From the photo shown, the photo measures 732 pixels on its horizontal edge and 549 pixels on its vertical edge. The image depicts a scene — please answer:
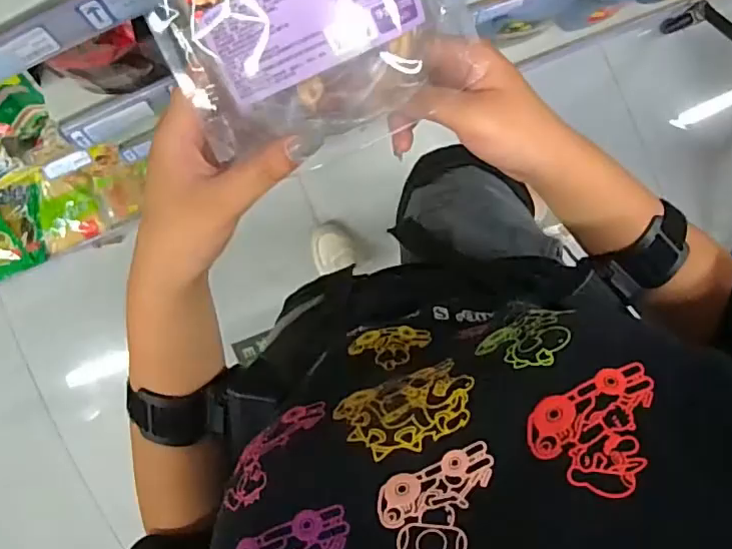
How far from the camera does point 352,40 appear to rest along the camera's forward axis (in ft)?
0.87

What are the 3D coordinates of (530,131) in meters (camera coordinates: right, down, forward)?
(0.089, -0.075, 0.317)

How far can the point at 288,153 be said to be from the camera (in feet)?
0.90

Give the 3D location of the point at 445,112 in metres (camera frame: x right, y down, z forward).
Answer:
(0.041, -0.082, 0.306)

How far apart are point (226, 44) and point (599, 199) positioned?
21.8 centimetres

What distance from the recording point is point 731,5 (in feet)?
4.22

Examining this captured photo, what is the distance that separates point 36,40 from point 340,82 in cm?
22.8

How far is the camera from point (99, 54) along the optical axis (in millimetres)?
462

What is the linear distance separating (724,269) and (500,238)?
0.27 metres

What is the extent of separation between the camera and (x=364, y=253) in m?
1.37

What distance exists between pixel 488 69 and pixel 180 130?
0.16m

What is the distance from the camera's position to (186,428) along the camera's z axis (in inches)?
13.71

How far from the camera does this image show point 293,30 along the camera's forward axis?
0.26 m

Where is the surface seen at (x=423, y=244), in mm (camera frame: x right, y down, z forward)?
(61, -32, 661)

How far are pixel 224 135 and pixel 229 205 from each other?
39mm

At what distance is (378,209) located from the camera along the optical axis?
4.241 ft

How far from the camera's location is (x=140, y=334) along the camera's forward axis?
1.058ft
